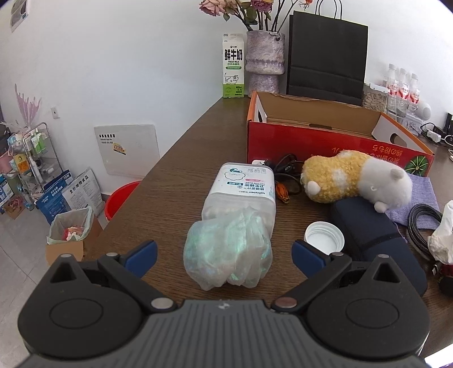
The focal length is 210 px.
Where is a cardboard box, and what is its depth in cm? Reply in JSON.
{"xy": [351, 127], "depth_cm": 44.1}
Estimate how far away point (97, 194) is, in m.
1.276
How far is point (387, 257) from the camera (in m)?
0.076
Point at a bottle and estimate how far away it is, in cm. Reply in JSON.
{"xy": [392, 82], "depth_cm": 52.3}
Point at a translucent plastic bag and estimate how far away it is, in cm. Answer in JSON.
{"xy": [228, 248], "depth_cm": 13.4}
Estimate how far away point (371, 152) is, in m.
0.248
